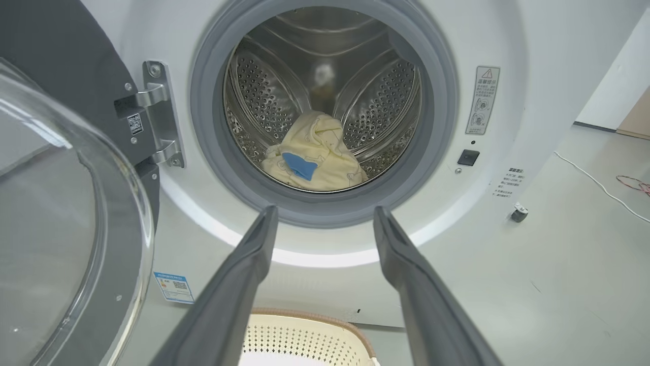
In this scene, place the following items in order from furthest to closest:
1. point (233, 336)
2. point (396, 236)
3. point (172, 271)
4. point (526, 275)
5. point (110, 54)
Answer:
point (526, 275)
point (172, 271)
point (110, 54)
point (396, 236)
point (233, 336)

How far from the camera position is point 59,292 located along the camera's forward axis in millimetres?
198

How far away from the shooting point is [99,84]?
0.198m

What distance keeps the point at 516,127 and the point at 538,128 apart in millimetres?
24

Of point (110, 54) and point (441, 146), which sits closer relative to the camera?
point (110, 54)

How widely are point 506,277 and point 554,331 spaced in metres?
0.166

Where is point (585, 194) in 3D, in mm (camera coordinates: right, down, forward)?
(1431, 91, 1288)

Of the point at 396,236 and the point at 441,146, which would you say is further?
the point at 441,146

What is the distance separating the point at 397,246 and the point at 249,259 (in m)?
0.048

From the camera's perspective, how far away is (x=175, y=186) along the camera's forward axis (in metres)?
0.349

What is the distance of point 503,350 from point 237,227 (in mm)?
660

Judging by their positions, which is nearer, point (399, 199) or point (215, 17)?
point (215, 17)

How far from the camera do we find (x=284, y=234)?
1.338 ft

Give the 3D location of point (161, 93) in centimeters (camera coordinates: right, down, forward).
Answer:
(-17.9, -9.3, 26.9)

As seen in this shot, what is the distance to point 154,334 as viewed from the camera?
488mm

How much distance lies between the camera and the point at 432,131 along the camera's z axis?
0.294 metres

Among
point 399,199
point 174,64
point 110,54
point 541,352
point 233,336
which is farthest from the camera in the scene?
point 541,352

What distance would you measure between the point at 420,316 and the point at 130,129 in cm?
29.0

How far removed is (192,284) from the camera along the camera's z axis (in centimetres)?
47.3

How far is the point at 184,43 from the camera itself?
9.78 inches

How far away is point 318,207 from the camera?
0.402 metres

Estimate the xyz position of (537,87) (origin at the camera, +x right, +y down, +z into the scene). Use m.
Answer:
(0.220, -0.093, 0.246)
